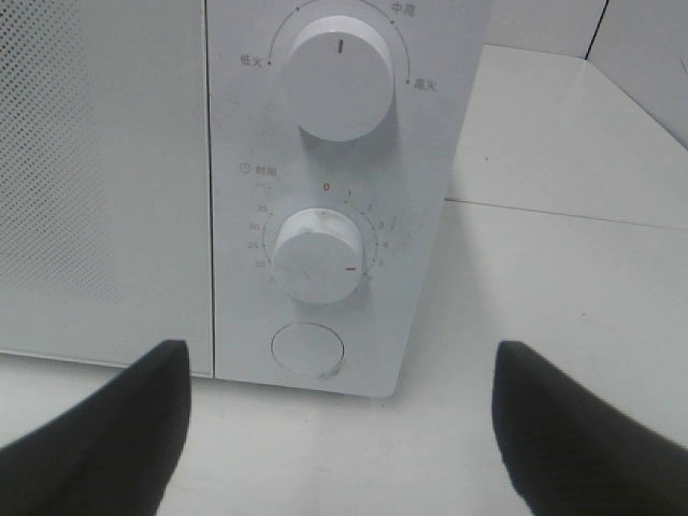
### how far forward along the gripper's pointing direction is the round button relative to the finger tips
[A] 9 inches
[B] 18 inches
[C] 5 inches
[C] 5 inches

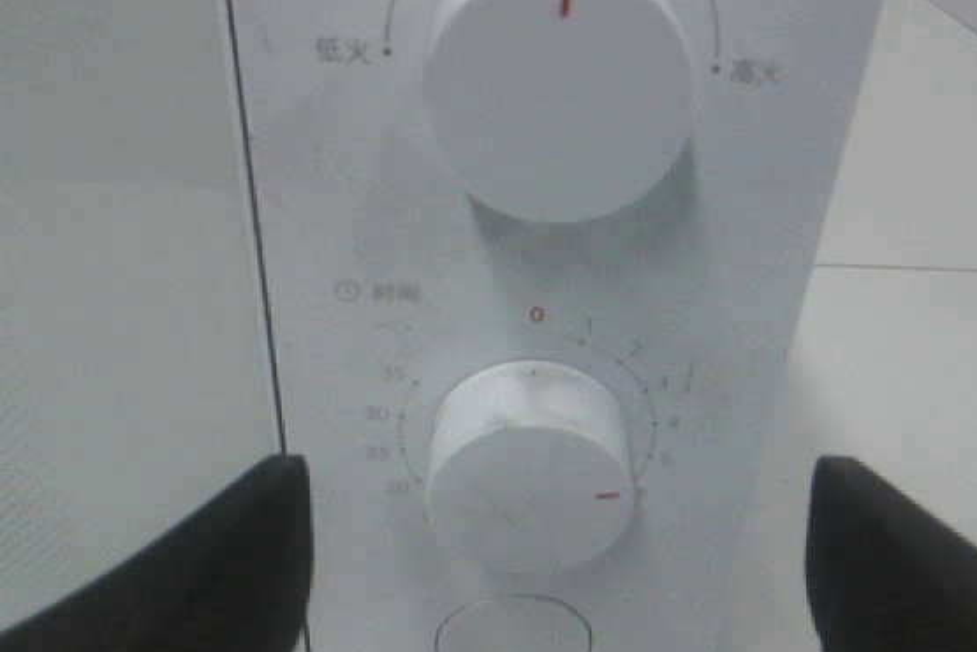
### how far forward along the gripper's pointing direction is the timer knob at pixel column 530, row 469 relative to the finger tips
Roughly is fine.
1 inch

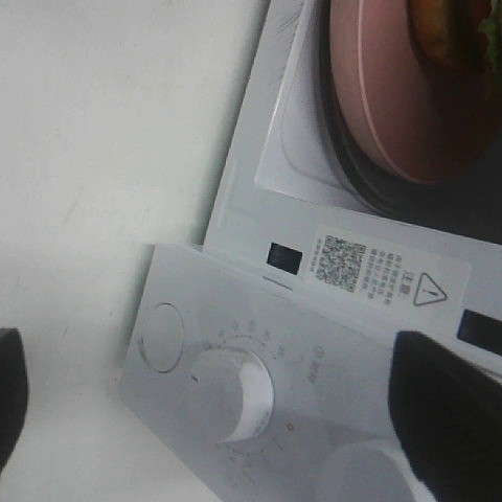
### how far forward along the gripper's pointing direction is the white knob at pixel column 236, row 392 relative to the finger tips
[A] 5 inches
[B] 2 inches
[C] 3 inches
[C] 3 inches

